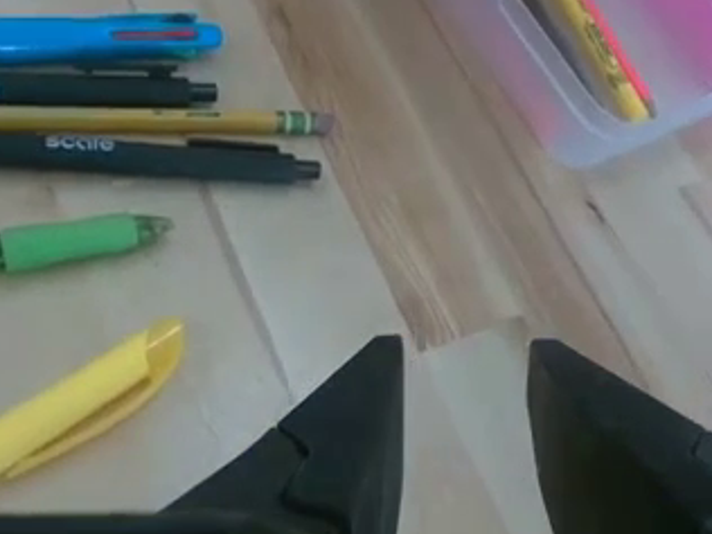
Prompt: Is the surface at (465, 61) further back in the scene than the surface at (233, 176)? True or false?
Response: true

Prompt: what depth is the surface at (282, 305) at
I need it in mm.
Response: 223 millimetres

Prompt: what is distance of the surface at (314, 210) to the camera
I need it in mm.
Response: 242 millimetres

